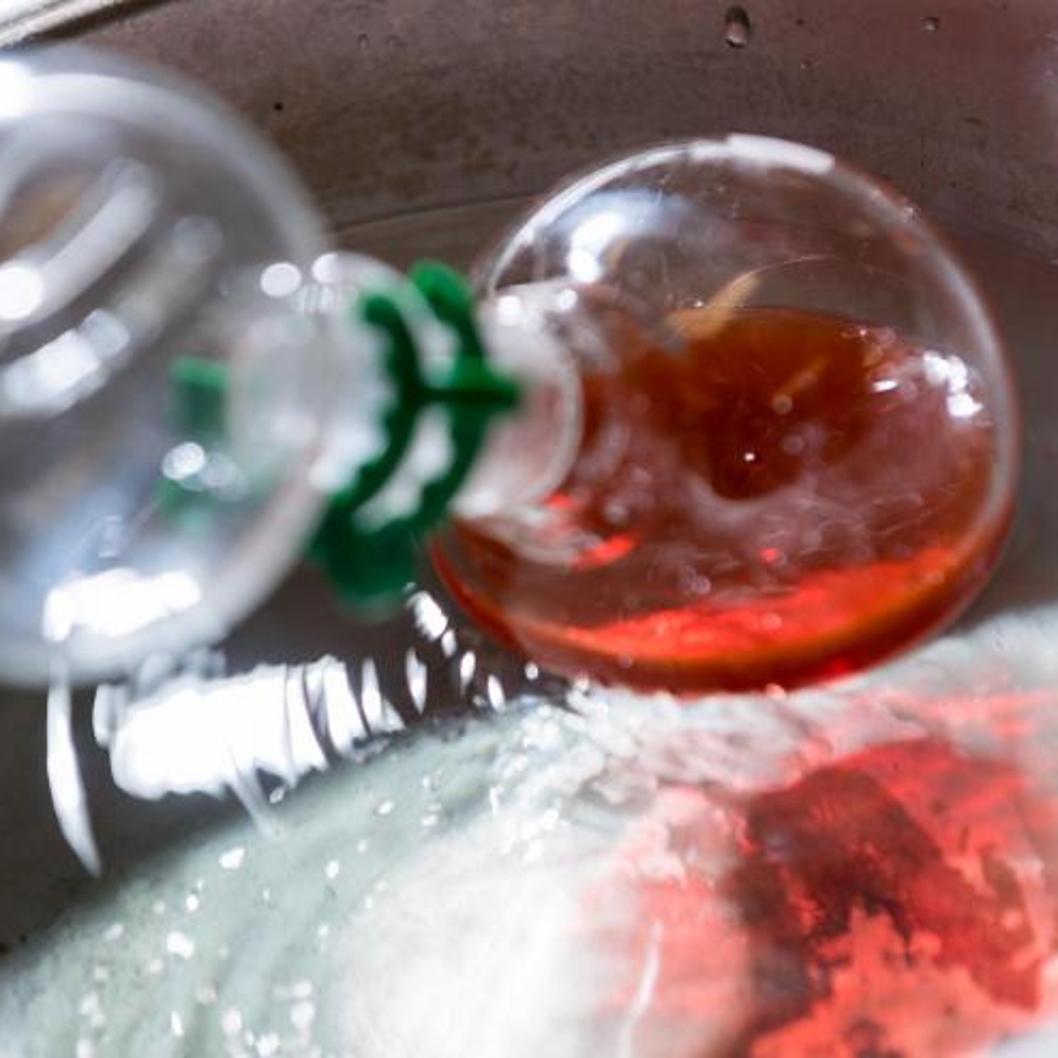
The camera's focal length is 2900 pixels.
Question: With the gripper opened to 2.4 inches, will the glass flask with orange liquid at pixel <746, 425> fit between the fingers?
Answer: no

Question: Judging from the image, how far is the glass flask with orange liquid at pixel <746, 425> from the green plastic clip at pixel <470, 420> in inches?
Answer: 2.2 inches

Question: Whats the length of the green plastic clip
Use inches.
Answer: 1.8 inches

